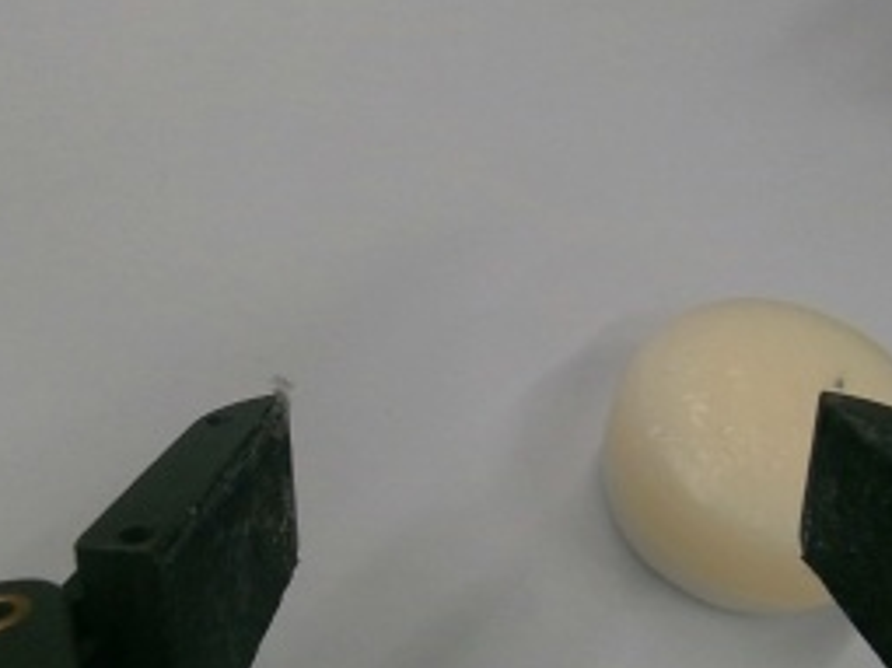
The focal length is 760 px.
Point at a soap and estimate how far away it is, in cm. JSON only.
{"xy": [704, 449], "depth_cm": 14.5}
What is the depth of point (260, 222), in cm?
22.3
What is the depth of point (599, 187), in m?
0.24
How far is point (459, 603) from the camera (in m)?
0.16
